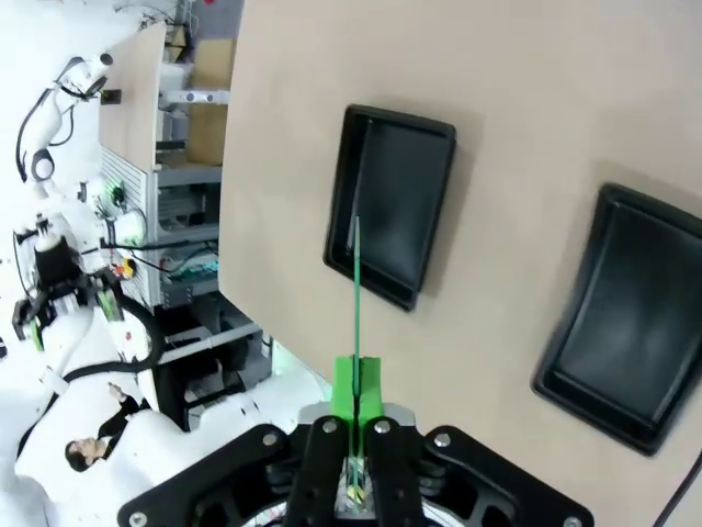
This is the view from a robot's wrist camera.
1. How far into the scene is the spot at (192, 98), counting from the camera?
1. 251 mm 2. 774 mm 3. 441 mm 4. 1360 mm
4
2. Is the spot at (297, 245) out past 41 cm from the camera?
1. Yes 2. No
1
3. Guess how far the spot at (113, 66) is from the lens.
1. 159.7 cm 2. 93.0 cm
1
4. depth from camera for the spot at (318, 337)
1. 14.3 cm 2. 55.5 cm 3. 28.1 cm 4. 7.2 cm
2
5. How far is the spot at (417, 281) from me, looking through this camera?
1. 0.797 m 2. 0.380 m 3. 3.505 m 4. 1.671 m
2
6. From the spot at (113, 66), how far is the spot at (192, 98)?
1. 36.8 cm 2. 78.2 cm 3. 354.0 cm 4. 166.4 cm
2
